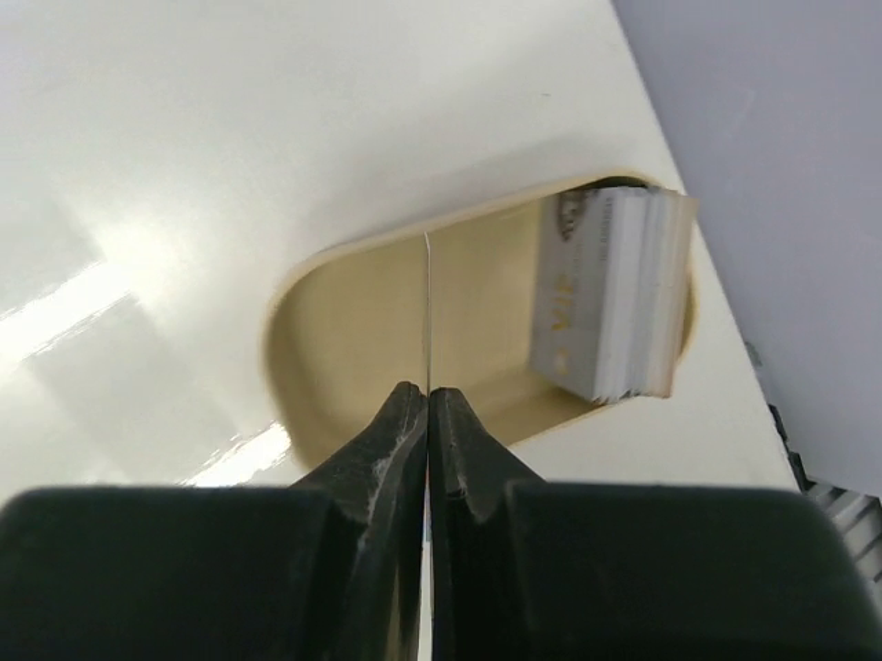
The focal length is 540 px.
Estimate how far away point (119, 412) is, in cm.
22.6
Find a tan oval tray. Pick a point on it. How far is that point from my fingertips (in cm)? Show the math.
Where the fingertips would meet: pixel (428, 394), depth ~ 14.9 cm
Tan oval tray: pixel (347, 333), depth ~ 24.9 cm
Ahead = object depth - fingertip depth = 24.9 - 14.9 = 10.0 cm
Right of the fingertips ~ -3.9 cm
Down from the fingertips ~ -1.5 cm
Total distance = sqrt(ahead**2 + right**2 + down**2) = sqrt(10.0**2 + (-3.9)**2 + (-1.5)**2) = 10.8 cm
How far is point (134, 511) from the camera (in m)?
0.032
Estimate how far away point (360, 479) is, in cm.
7.9
